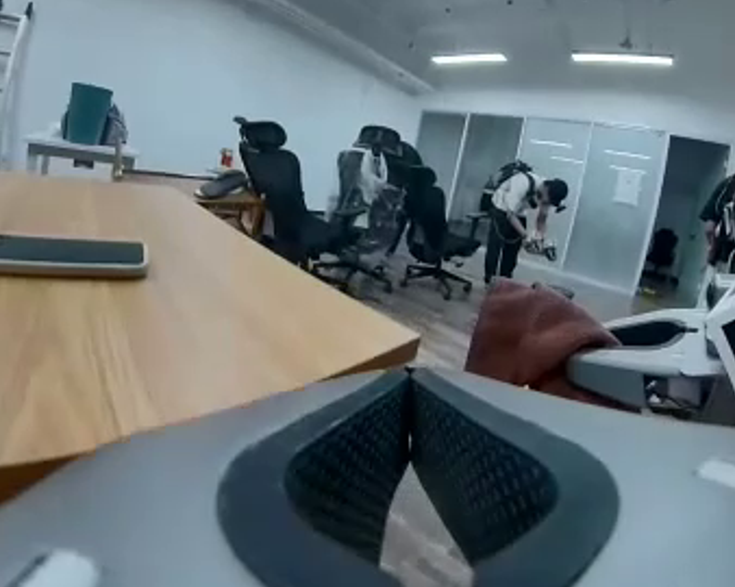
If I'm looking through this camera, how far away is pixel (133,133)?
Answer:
2.9 meters.
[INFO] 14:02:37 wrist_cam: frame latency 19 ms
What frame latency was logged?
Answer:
19 ms
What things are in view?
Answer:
wooden table, office chairs, people, green bin, ceiling lights, glass partition
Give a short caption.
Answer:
Robot gripper beside a wooden table in an office
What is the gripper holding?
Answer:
nothing
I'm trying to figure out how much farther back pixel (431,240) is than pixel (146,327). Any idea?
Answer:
2.3 meters.
